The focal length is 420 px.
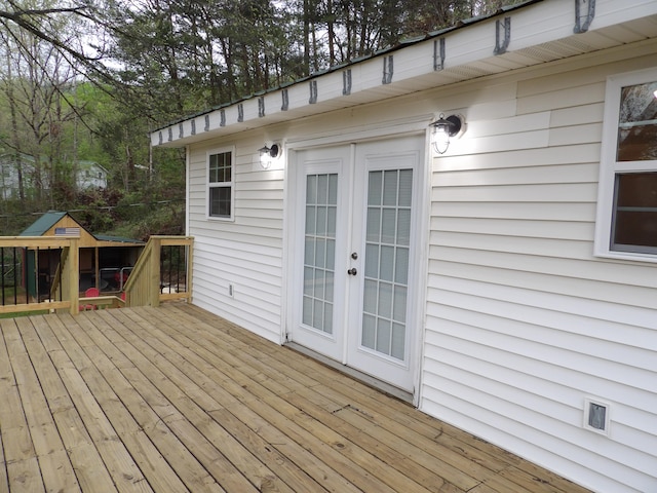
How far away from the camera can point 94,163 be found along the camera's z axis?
58.2 ft

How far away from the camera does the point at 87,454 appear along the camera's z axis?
2279 mm

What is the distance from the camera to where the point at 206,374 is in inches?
137

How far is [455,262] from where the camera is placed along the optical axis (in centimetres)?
278

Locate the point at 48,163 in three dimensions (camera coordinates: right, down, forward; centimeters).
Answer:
(-1030, -304, 1558)

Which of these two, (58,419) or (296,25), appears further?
(296,25)

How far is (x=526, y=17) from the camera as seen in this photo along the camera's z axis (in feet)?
6.52

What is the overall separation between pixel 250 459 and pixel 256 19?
8.55 meters

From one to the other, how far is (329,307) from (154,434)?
1.83m

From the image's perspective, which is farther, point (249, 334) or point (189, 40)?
point (189, 40)

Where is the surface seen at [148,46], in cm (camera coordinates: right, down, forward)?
(-339, -376, 796)

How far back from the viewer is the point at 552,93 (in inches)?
90.2

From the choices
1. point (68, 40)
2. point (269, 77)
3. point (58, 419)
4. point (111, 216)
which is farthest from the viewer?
point (111, 216)

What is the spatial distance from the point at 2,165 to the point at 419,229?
17367mm

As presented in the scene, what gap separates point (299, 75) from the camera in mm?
9578

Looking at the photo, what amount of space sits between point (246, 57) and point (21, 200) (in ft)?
37.2

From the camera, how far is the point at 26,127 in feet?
49.9

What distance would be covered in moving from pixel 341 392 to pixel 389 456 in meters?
0.88

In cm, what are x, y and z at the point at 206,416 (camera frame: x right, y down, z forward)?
(-80, 111, 277)

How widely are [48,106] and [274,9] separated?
10.7 metres

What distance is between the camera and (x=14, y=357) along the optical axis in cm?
366

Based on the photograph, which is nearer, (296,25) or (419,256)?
(419,256)

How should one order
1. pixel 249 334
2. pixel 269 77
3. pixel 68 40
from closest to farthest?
pixel 249 334 < pixel 68 40 < pixel 269 77
